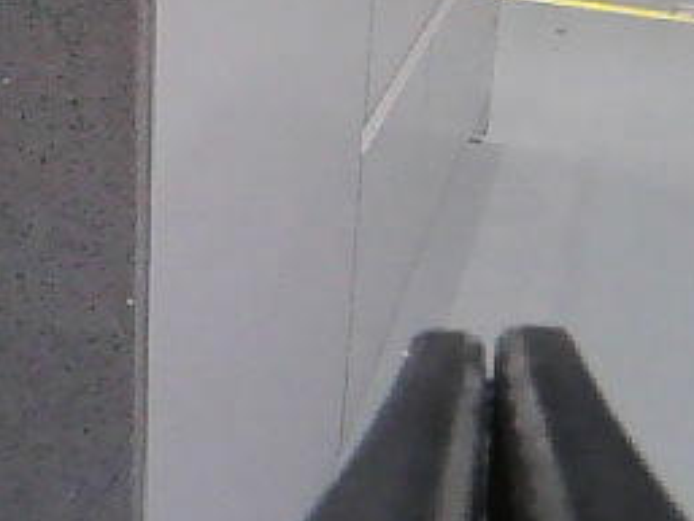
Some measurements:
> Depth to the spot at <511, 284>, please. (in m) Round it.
2.12 meters
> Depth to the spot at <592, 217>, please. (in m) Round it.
2.38 meters
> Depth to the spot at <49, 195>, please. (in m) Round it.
0.72 meters
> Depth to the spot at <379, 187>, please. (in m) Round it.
1.49 meters
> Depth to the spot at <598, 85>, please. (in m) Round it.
2.98 meters
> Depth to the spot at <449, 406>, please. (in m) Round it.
0.09 meters
